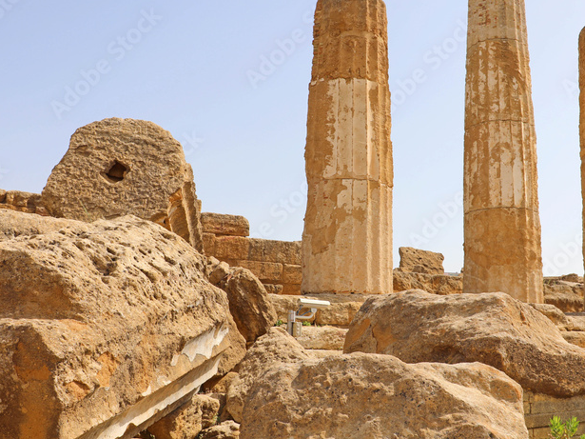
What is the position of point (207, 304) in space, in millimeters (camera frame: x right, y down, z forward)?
(-523, 530, 4323)

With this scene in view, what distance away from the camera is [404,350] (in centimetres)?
442

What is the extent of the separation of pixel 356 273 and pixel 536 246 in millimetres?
2872

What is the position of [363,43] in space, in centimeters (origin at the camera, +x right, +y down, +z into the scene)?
(102, -250, 963)

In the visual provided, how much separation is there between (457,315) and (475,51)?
7.09 metres

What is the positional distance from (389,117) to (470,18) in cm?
237

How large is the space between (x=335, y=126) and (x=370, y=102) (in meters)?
0.62

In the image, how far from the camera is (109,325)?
3.35 meters

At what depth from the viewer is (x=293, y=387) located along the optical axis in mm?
3043

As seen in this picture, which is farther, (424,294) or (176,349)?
(424,294)

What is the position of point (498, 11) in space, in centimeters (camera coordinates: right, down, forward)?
(321, -322, 1035)

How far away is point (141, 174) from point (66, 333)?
3.29m

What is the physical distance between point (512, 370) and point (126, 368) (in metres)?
2.22

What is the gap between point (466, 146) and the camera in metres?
10.6

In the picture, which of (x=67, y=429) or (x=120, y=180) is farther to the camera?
(x=120, y=180)

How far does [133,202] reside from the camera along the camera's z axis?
6.09 metres

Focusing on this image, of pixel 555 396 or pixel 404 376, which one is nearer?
pixel 404 376

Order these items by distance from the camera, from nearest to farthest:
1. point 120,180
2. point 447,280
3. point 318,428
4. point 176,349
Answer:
point 318,428, point 176,349, point 120,180, point 447,280

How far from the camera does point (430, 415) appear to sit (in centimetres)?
282

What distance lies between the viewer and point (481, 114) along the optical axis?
1034 centimetres

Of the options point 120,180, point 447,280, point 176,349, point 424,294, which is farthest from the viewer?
point 447,280

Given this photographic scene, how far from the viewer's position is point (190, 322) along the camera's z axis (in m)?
4.05

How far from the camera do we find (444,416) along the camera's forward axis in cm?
281
